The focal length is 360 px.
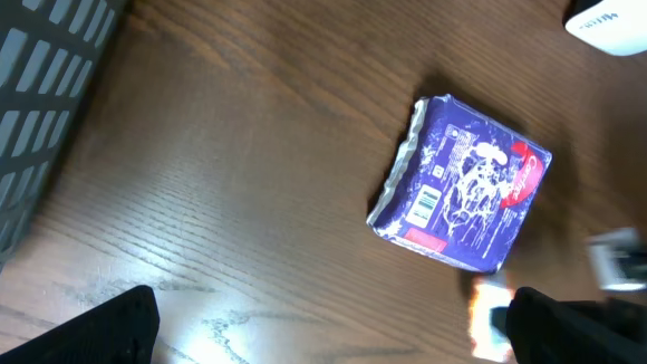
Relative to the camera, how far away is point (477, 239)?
0.311m

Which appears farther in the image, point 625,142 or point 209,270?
point 625,142

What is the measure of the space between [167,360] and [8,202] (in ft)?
0.620

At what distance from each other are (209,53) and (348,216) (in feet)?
0.610

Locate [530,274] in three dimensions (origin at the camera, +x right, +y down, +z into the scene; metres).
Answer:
(0.231, 0.103, 0.397)

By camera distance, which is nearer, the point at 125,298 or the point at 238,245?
the point at 125,298

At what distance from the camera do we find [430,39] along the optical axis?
334 millimetres

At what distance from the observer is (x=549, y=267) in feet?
1.318

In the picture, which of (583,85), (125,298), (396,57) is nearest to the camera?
(125,298)

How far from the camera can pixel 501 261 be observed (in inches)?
12.61

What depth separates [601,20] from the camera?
334mm

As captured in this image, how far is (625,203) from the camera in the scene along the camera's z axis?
0.414 metres

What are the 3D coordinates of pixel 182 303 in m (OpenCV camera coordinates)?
(-0.124, 0.106, 0.319)

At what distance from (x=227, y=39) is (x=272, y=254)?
188 millimetres

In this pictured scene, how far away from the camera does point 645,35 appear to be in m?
0.330

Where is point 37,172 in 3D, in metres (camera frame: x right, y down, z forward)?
(-0.186, -0.006, 0.236)

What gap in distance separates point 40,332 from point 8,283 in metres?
0.047

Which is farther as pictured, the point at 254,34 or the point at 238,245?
the point at 238,245

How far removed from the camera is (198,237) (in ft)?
1.031

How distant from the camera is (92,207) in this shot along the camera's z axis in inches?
11.54

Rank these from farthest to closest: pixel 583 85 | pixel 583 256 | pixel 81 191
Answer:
pixel 583 256, pixel 583 85, pixel 81 191

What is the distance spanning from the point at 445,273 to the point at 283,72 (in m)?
0.255

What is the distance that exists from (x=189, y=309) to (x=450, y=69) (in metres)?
0.326
